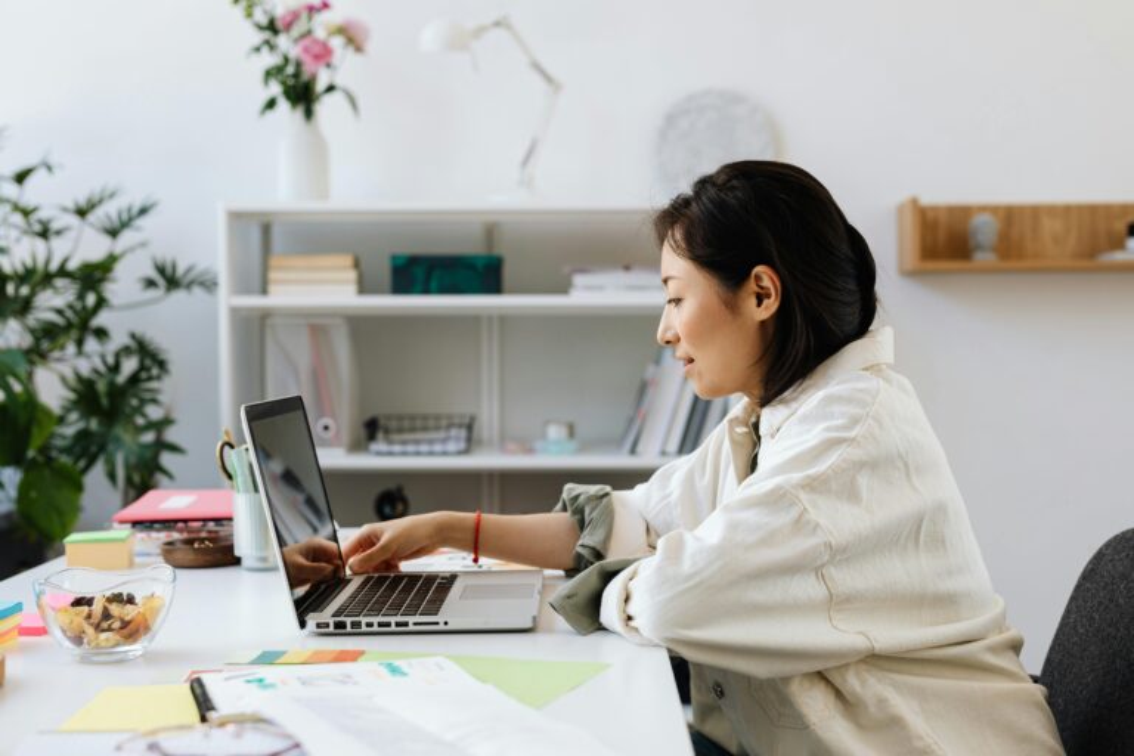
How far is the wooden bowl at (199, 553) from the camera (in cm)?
162.6
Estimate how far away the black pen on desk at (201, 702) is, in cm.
93.8
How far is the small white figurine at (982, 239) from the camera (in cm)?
296.5
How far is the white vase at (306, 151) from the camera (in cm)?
287.5
